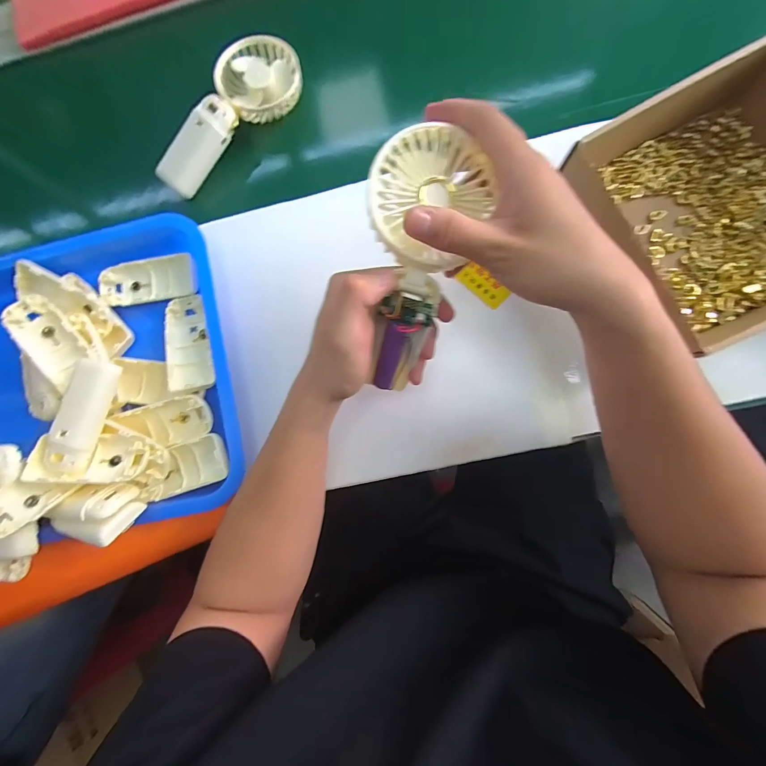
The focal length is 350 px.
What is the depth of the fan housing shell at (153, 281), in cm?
37.3
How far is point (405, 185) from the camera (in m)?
0.224
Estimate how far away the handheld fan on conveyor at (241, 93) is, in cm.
38.1
